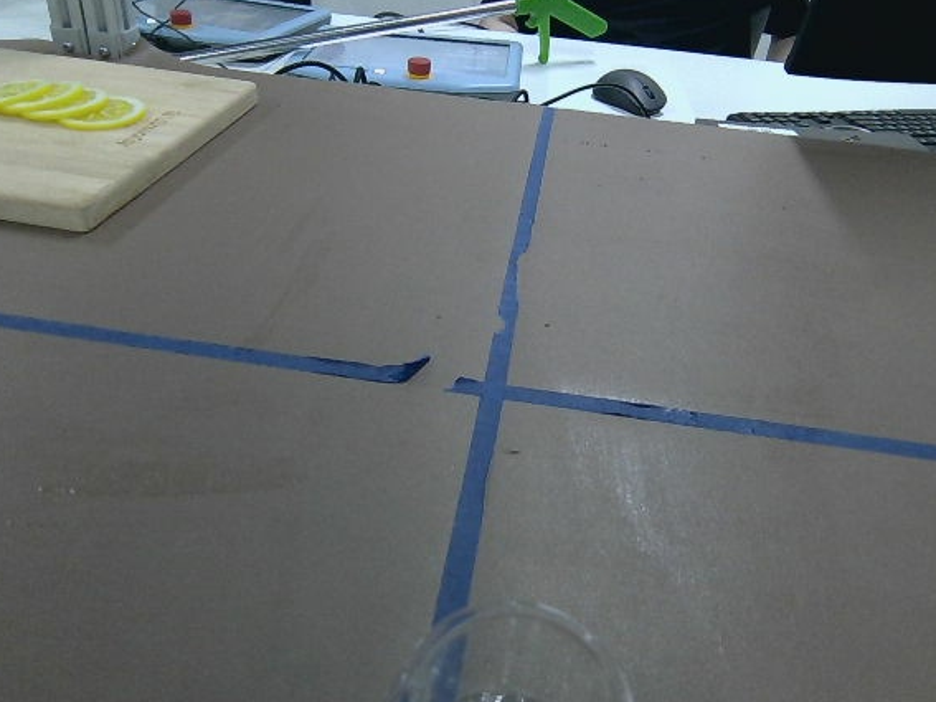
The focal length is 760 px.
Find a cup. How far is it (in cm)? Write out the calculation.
Position in the image: (505, 666)
Opposite edges: (408, 664), (614, 664)
Size in pixels = 614 - 408 = 206 px
Real size ≈ 6.3 cm
Depth = focal length * real size / size in pixels = 760 * 6.3 / 206 = 23.2 cm
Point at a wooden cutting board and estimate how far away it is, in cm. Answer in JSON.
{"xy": [18, 170], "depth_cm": 44.4}
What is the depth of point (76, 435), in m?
0.297
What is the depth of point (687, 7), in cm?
138.3
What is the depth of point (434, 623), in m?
0.242
